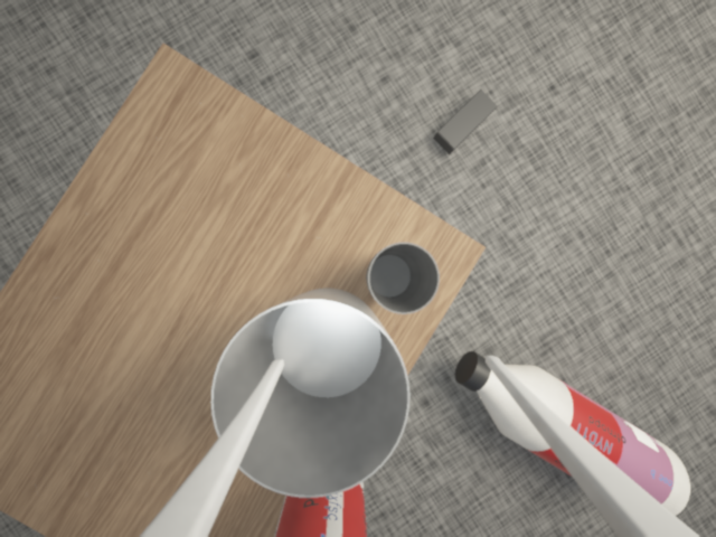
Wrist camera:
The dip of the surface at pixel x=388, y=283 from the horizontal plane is 0°.
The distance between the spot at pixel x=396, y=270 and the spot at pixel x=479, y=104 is 17.1 centimetres.
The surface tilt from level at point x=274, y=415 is 89°.
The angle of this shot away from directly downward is 2°.
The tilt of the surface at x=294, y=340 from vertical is 90°.
